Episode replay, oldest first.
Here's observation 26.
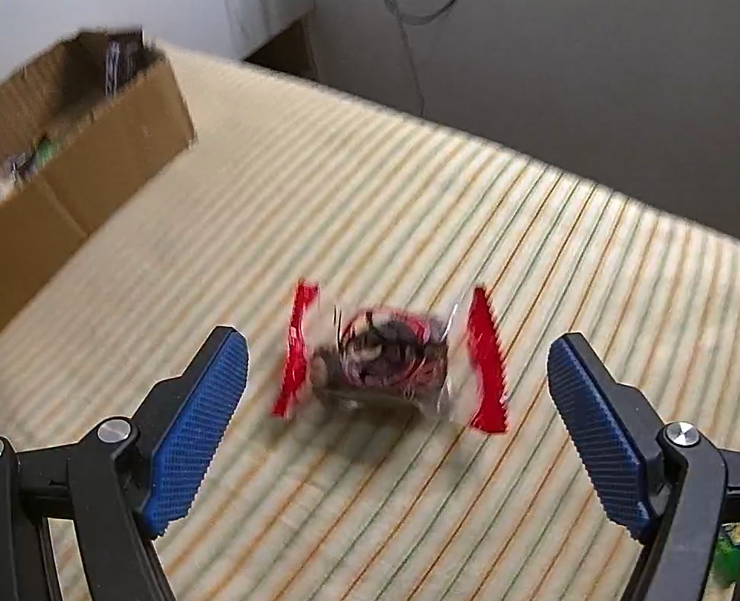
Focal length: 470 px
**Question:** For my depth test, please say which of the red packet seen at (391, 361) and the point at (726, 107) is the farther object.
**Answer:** the point at (726, 107)

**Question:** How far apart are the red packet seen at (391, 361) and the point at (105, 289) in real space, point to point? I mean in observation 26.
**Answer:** ~16.2 centimeters

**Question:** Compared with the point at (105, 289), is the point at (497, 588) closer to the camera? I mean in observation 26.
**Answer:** yep

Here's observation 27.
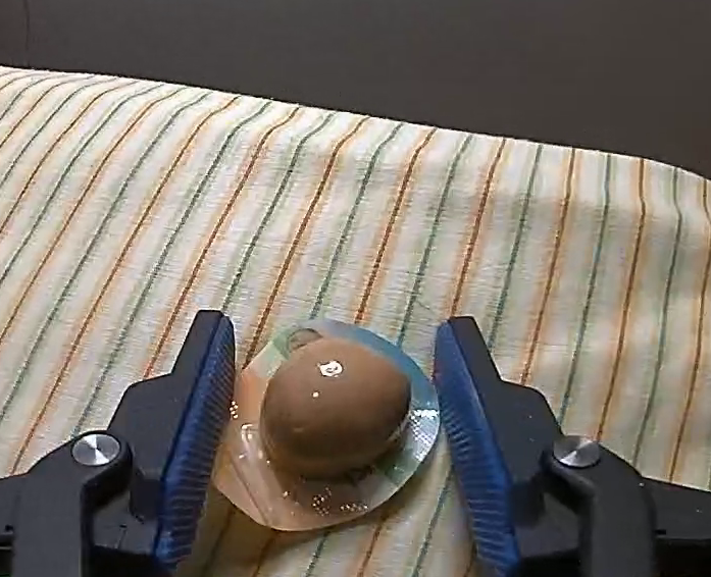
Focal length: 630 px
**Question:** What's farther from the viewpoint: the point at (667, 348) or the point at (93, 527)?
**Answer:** the point at (667, 348)

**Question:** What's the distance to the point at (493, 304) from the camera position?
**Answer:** ~13.2 centimeters

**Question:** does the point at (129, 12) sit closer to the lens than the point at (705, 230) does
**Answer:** nope

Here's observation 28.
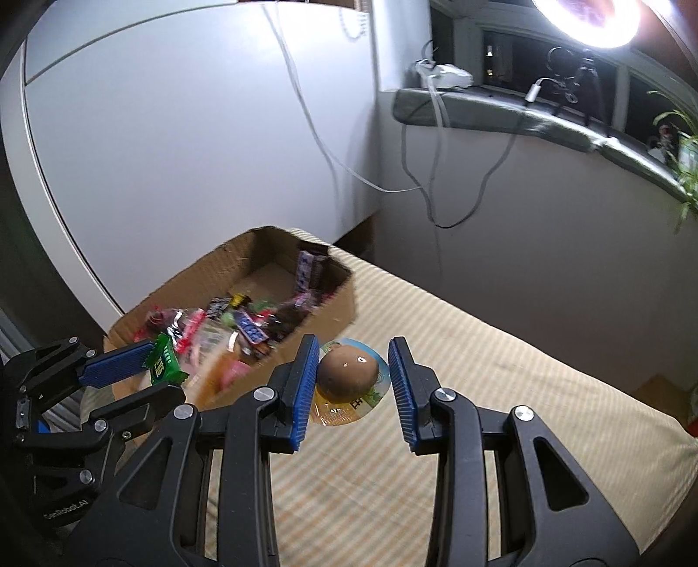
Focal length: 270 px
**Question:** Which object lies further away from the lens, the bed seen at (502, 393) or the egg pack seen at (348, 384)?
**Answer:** the bed

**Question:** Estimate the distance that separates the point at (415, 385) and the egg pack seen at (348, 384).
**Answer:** ~3.1 centimeters

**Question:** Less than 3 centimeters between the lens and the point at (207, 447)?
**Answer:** nope

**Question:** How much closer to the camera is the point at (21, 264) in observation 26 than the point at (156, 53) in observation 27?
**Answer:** 40.1 centimeters

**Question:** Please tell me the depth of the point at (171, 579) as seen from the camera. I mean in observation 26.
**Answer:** ~15.0 centimeters

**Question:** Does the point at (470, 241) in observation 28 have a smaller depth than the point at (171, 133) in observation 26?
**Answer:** nope

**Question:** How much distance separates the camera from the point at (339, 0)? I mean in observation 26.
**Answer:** ~57.4 centimeters

